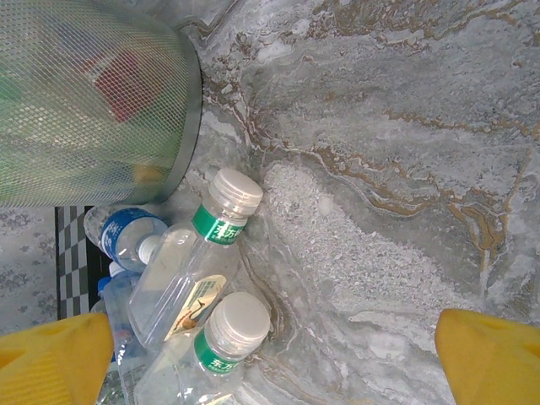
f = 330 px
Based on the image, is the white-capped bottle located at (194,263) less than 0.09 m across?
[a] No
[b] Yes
b
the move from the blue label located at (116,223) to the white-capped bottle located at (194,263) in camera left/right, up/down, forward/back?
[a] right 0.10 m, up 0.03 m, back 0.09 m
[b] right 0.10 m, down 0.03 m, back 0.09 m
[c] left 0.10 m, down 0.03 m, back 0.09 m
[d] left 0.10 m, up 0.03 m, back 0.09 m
b
